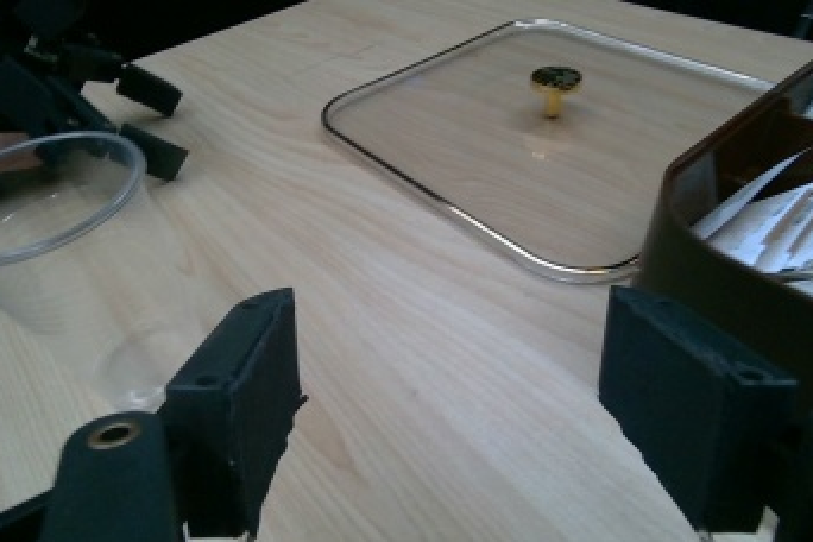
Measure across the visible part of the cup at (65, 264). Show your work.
Real span ≈ 6.3 cm
Endpoints: (21, 324), (143, 163)
Span in the image = √((143 - 21)² + (324 - 163)²) = 202 px
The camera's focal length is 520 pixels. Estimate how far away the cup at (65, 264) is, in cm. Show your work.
Distance from the camera = focal length × real span / span in the image = 520 × 6.3 / 202 = 16.2 cm
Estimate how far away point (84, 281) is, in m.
0.15
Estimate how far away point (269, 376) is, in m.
0.08
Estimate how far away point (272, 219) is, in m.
0.29
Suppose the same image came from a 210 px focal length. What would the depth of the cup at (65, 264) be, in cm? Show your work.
Distance from the camera = focal length × real span / span in the image = 210 × 6.3 / 202 = 6.5 cm
